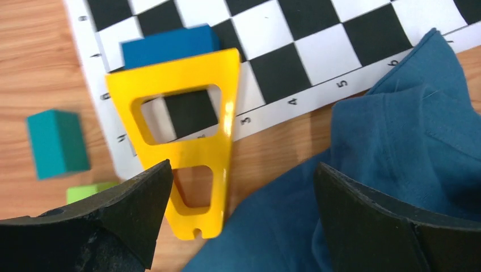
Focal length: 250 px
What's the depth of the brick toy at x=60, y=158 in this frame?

7.1 in

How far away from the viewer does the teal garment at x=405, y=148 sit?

5.1 in

